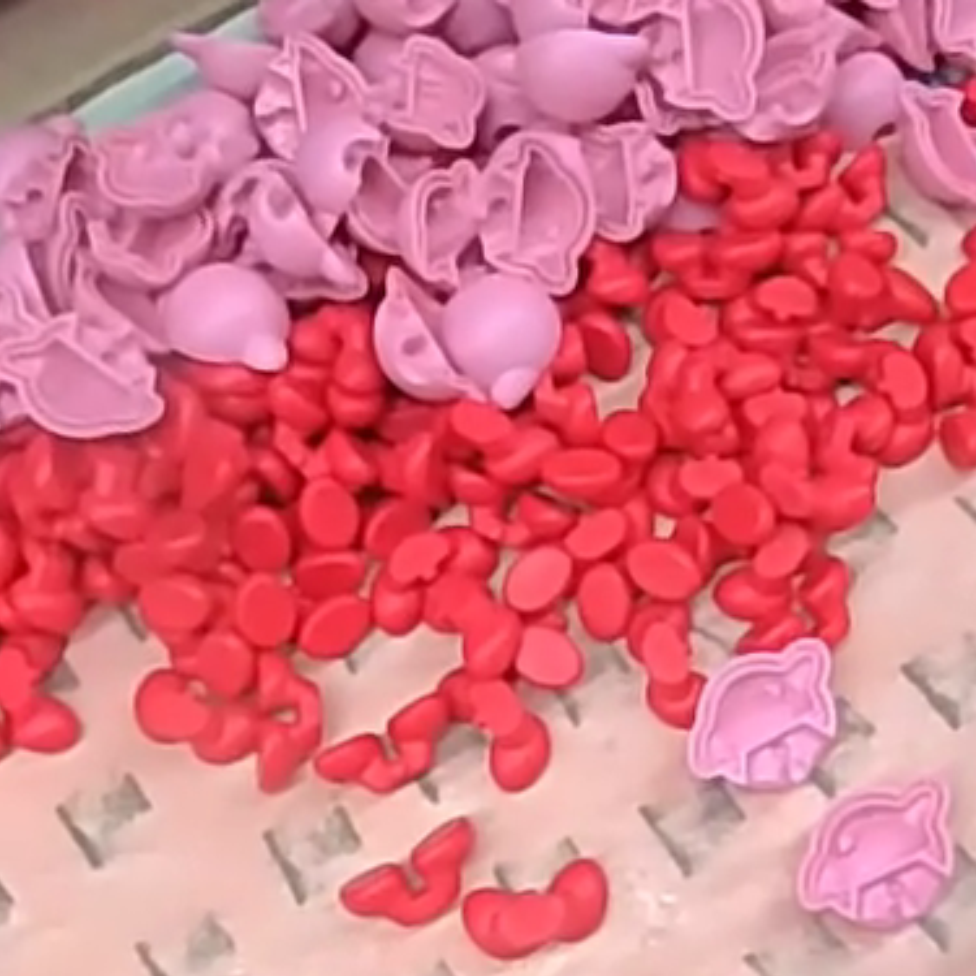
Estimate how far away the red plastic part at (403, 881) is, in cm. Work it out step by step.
Endpoints: (345, 909), (475, 829)
Physical size ~ 3.3 cm
Apparent size = sqrt((475 - 345)**2 + (909 - 829)**2) = 153 px
Focal length ~ 1580 px
Distance = focal length * physical size / apparent size = 1580 * 3.3 / 153 = 34.1 cm
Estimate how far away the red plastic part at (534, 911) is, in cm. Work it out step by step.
Endpoints: (465, 931), (608, 887)
Physical size ~ 3.2 cm
Apparent size = sqrt((608 - 465)**2 + (931 - 887)**2) = 150 px
Distance = focal length * physical size / apparent size = 1580 * 3.2 / 150 = 33.7 cm
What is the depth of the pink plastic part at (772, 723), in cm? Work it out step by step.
Endpoints: (688, 731), (837, 731)
Physical size ~ 3.3 cm
Apparent size = 837 - 688 = 149 px
Distance = focal length * physical size / apparent size = 1580 * 3.3 / 149 = 35.0 cm
